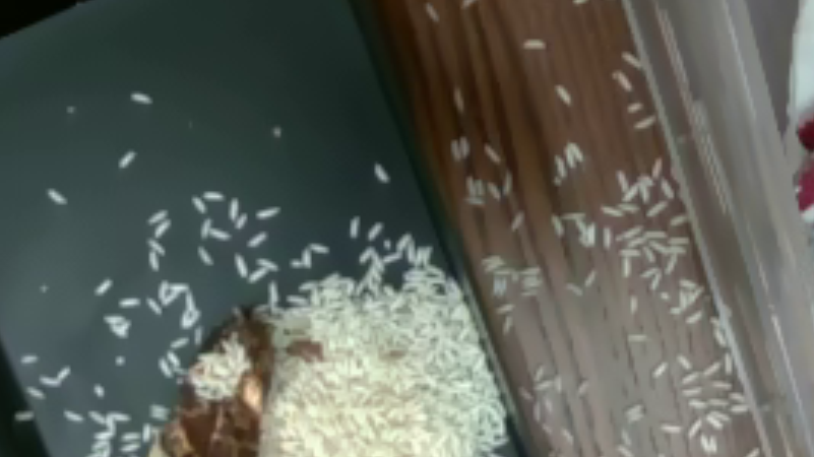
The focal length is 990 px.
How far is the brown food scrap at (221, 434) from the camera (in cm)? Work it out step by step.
True span ~ 2.8 cm
Edge pixels: (167, 426), (258, 440)
Span in the image = sqrt((258 - 167)**2 + (440 - 426)**2) = 92 px
Distance = focal length * true span / span in the image = 990 * 2.8 / 92 = 30.1 cm
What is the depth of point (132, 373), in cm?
31.8
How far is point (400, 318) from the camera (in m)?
0.304
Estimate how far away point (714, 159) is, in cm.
28.9
